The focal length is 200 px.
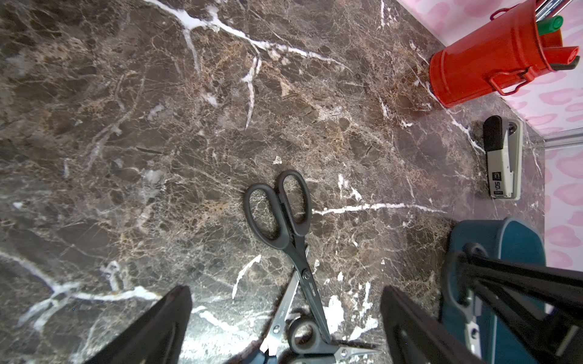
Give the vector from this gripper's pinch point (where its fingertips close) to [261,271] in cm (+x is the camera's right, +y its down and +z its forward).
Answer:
(-2.2, 3.2, 10.3)

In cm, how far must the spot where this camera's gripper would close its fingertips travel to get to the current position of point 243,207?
10.4

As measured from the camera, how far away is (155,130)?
168 mm

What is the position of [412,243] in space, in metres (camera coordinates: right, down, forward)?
(0.183, 0.082, 0.292)

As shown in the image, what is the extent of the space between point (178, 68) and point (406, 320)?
224 mm

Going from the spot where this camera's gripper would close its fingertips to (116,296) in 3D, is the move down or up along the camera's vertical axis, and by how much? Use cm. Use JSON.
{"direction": "down", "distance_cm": 2.9}

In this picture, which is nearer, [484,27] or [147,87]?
[147,87]

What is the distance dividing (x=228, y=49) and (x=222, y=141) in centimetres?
8.5

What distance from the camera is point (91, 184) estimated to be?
0.487 feet

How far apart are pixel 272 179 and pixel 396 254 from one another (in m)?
0.20

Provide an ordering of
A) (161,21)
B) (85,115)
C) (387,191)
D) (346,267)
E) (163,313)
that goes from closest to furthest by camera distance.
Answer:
(163,313), (85,115), (161,21), (346,267), (387,191)

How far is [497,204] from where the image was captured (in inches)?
15.94

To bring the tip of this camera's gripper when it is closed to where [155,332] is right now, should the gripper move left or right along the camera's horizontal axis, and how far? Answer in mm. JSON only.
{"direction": "left", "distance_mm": 45}

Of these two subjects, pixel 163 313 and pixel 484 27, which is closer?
pixel 163 313

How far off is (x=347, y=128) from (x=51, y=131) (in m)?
0.27

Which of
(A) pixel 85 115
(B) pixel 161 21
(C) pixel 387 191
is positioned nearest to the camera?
(A) pixel 85 115

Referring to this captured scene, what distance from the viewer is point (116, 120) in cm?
15.7

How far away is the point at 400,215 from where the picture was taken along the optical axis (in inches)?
11.22

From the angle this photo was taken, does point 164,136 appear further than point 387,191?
No

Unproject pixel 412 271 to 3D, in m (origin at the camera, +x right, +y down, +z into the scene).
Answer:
(0.180, 0.119, 0.288)

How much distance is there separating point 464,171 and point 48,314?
536 millimetres

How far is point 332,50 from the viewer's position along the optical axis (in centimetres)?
25.1

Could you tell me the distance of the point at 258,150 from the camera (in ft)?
0.67

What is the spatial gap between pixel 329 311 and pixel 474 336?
0.18 m

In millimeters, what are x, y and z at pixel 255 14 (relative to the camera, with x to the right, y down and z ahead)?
(-31, -162, 211)

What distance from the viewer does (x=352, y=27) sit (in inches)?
10.55

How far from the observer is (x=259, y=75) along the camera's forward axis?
0.686 ft
